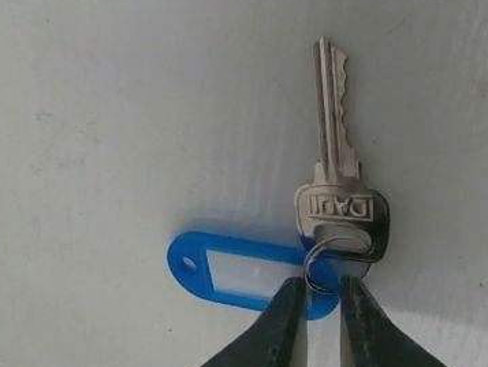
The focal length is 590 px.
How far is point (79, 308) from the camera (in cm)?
18.2
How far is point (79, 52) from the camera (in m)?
0.147
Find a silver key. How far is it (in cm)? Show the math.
Location: (341, 210)
Opposite edges: (342, 52), (342, 256)
Apparent size = 256 - 52 = 204 px
Actual size ~ 4.8 cm
Depth = focal length * actual size / apparent size = 590 * 4.8 / 204 = 13.9 cm
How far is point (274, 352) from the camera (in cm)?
9.4
